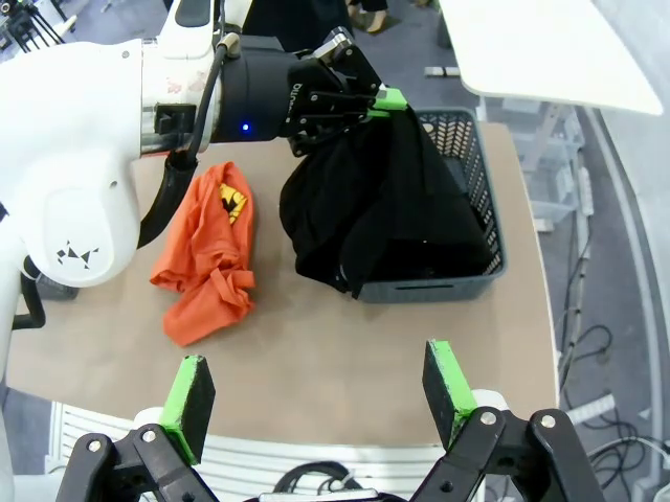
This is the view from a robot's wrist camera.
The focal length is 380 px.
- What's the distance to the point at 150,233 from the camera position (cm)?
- 25.1 cm.
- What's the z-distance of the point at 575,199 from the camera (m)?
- 1.468 m.
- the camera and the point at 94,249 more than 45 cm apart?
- No.
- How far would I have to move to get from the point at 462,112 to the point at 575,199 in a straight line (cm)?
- 124.8 cm.
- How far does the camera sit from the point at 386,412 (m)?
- 0.541 m.
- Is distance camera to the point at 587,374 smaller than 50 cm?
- No.
